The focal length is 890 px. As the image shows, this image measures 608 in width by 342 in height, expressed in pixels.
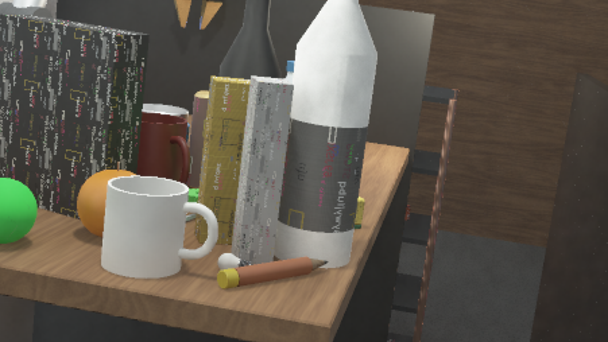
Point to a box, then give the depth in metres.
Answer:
(65, 105), 1.015 metres

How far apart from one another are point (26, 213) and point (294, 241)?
276mm

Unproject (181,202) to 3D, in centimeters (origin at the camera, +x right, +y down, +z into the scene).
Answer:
(-12.0, 3.1, 86.9)

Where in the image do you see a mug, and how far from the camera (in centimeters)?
[150,226], 85.3 centimeters

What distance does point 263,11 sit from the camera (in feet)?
3.508

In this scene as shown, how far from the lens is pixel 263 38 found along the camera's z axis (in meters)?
1.072

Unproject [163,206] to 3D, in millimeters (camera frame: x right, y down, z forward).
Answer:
(-134, 34, 854)

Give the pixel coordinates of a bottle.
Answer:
[326,131]

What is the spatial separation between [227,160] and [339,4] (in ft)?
0.690

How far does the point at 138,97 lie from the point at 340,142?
255mm

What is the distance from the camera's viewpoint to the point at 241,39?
107.1 centimetres

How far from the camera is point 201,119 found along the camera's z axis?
3.951ft

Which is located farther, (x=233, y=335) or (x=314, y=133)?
(x=314, y=133)

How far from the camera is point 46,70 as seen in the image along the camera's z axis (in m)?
1.021

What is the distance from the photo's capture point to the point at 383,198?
1319 millimetres

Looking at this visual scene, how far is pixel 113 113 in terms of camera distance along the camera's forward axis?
0.994 m

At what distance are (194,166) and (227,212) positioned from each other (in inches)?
9.53

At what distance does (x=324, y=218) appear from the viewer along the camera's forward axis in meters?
0.947
